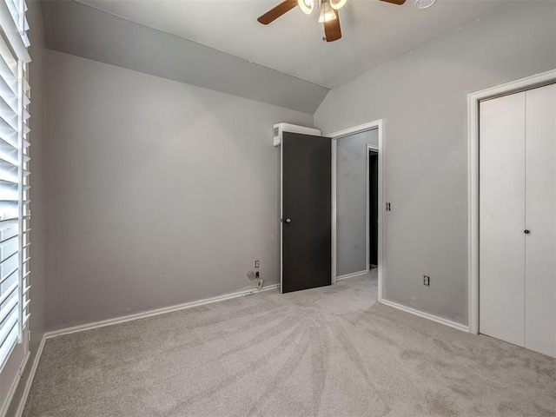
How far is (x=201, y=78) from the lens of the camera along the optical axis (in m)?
2.92

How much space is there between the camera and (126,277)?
2605 mm

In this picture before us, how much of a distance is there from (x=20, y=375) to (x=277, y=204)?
2759 millimetres

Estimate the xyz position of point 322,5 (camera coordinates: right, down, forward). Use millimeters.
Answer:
(302, -1370, 1812)

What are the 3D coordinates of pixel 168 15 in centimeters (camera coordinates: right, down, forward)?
(-90, -159, 221)

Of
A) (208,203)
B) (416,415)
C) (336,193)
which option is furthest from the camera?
(336,193)

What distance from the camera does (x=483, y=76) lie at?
227cm

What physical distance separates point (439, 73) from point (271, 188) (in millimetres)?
2166

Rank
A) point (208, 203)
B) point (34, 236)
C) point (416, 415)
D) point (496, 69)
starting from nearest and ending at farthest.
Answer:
point (416, 415) → point (34, 236) → point (496, 69) → point (208, 203)

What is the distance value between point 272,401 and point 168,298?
1.72 m

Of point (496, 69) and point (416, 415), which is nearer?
point (416, 415)

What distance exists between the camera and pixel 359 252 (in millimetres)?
4184

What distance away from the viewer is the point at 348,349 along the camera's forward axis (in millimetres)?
2066

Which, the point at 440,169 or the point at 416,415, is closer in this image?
the point at 416,415

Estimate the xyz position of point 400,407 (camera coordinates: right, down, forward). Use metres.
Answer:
(0.68, 1.11, 1.49)

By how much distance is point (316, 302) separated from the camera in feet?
10.0

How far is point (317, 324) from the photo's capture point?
98.4 inches

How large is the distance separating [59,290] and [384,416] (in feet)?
8.68

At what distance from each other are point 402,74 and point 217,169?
226 centimetres

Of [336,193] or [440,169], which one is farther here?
[336,193]

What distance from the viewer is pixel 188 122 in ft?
9.66

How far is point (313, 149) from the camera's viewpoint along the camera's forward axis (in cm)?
356

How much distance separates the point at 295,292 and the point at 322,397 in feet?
6.03
